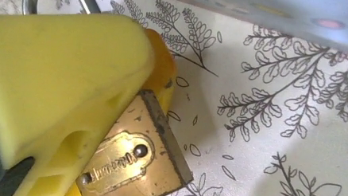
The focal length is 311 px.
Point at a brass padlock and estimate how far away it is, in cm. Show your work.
Pixel: (131, 167)
Opposite edges: (79, 176), (172, 134)
Size in pixels = √((172 - 79)² + (176 - 134)²) = 102 px
Physical size ≈ 2.6 cm
Distance from the camera = focal length · physical size / size in pixels = 311 · 2.6 / 102 = 7.9 cm
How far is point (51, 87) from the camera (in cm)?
6.2
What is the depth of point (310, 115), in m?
0.076
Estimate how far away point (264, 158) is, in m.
0.084
